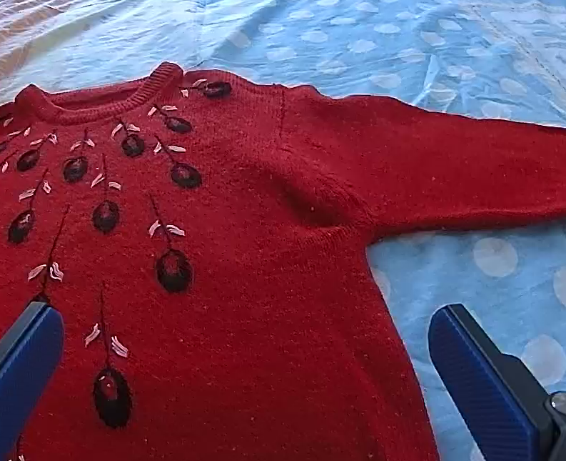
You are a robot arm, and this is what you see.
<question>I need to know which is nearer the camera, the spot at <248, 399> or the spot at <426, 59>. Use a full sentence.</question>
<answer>Depth-wise, of the spot at <248, 399> and the spot at <426, 59>, the nearer is the spot at <248, 399>.</answer>
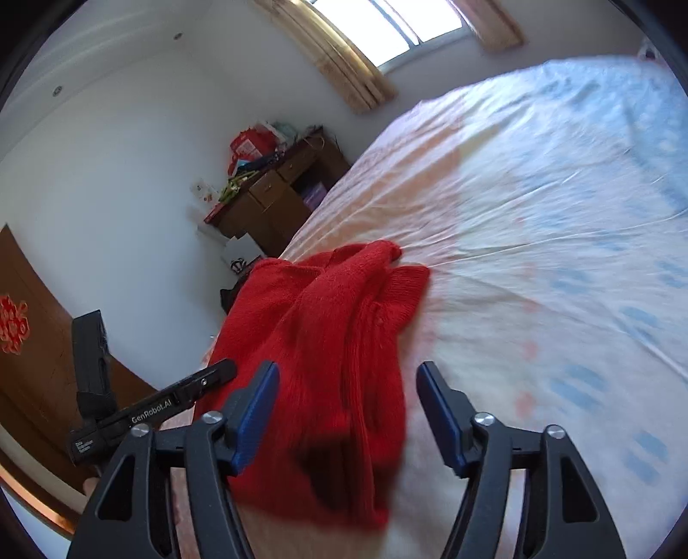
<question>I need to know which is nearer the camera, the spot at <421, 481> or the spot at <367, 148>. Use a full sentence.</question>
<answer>Depth-wise, of the spot at <421, 481> and the spot at <367, 148>, the nearer is the spot at <421, 481>.</answer>
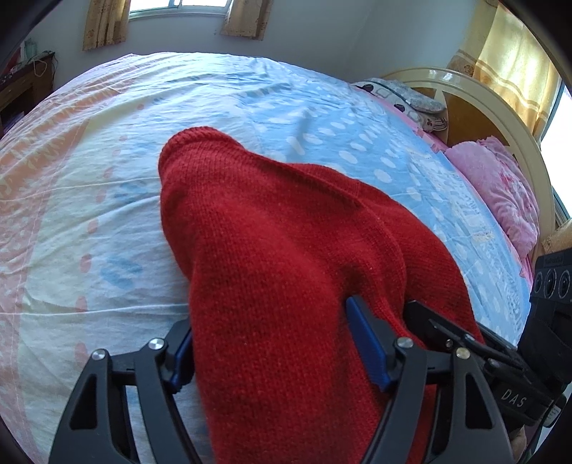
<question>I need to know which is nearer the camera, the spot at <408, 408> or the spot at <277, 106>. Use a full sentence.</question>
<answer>Depth-wise, of the spot at <408, 408> and the spot at <277, 106>, the nearer is the spot at <408, 408>.</answer>
